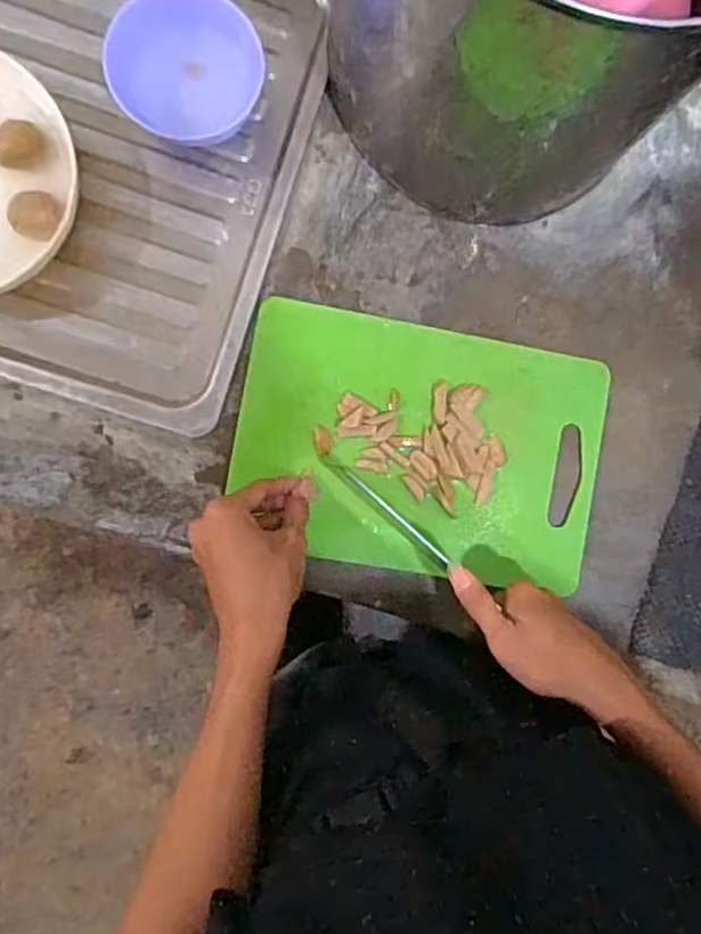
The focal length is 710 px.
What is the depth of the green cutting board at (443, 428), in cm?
58.7
